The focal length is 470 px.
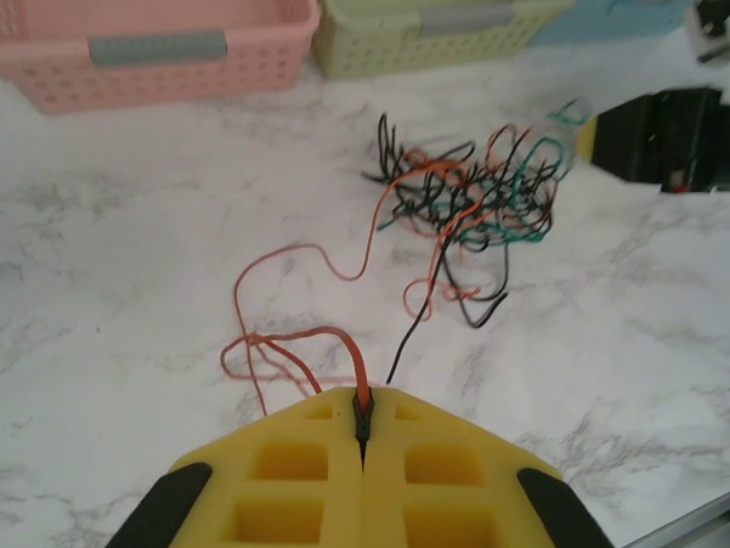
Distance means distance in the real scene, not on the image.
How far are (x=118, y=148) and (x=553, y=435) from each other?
0.395 metres

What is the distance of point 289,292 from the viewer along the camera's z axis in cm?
35.0

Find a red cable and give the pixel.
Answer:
[360, 372]

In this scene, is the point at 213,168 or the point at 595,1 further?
the point at 595,1

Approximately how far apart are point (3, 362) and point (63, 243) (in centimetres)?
8.5

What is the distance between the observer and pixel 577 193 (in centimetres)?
43.0

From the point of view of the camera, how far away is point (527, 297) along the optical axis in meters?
0.392

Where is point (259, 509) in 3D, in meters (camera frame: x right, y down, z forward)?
(-0.014, 0.030, 0.060)

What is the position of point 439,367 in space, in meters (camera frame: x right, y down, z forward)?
(0.056, 0.071, 0.361)

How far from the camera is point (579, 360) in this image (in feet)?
1.277

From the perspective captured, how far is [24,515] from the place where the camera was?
28.1 centimetres

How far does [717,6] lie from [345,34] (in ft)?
0.781

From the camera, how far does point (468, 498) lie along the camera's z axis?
0.060 meters

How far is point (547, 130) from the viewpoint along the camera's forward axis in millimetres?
439

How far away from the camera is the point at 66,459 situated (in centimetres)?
29.3

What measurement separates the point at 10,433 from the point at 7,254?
116 millimetres

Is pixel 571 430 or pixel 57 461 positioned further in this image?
pixel 571 430

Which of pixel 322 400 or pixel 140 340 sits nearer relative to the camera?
pixel 322 400
